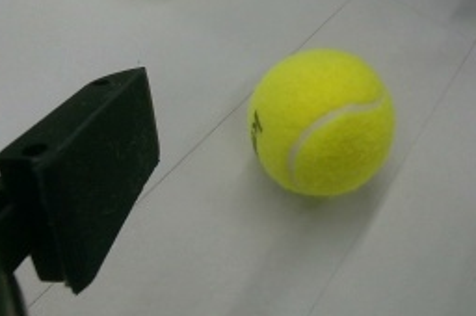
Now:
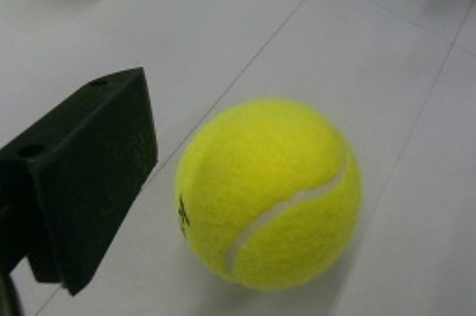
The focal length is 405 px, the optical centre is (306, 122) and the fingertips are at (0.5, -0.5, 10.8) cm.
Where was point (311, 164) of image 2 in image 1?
[357, 86]
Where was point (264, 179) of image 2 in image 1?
[323, 92]
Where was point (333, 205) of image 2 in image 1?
[373, 120]
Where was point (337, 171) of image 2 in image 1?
[377, 97]
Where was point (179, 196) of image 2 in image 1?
[254, 113]
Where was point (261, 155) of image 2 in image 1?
[320, 76]
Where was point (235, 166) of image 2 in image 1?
[300, 83]
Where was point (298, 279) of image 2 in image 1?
[342, 180]
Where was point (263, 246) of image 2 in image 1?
[319, 143]
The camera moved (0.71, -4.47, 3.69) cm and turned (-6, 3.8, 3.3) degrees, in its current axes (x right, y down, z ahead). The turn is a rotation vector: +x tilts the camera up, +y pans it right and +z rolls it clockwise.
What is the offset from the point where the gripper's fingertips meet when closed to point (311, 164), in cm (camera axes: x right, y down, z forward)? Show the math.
In image 1: (357, 86)
Lens distortion: small
With the camera's turn undone = (357, 86) rotated by (6, -3.8, -3.3) degrees = (327, 41)
Parallax in y = 41 - 164 = -123 px
Pixels from centre = 41 - 122 = -81 px
Depth = (focal length × move down - pixels from centre × move ahead) / parallax = (405 × (-4.47) - (-81) × 3.69) / (-123) = (-1810.35 - (-298.89)) / (-123) = -1511.46 / (-123) = 12.3 cm
Right of the camera = (x - centre x) × depth / focal length = (311 - 306) × 12.3 / 405 = 0.2 cm
Down from the camera = (y - centre y) × depth / focal length = (164 - 122) × 12.3 / 405 = 1.3 cm
Offset = (right, down, depth) - fingertips = (0.2, 1.3, 12.3) - (0.5, -0.5, 10.8) = (-0.3, 1.8, 1.5) cm
Between the fingers? no
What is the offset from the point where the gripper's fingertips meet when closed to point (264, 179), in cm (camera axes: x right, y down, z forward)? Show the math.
In image 1: (323, 92)
Lens distortion: small
With the camera's turn undone = (323, 92) rotated by (6, -3.8, -3.3) degrees = (293, 49)
Parallax in y = 49 - 179 = -130 px
Pixels from centre = 49 - 122 = -73 px
Depth = (focal length × move down - pixels from centre × move ahead) / parallax = (405 × (-4.47) - (-73) × 3.69) / (-130) = (-1810.35 - (-269.37)) / (-130) = -1540.98 / (-130) = 11.9 cm
Right of the camera = (x - centre x) × depth / focal length = (264 - 306) × 11.9 / 405 = -1.2 cm
Down from the camera = (y - centre y) × depth / focal length = (179 - 122) × 11.9 / 405 = 1.7 cm
Offset = (right, down, depth) - fingertips = (-1.2, 1.7, 11.9) - (0.5, -0.5, 10.8) = (-1.7, 2.2, 1.1) cm
Between the fingers? no
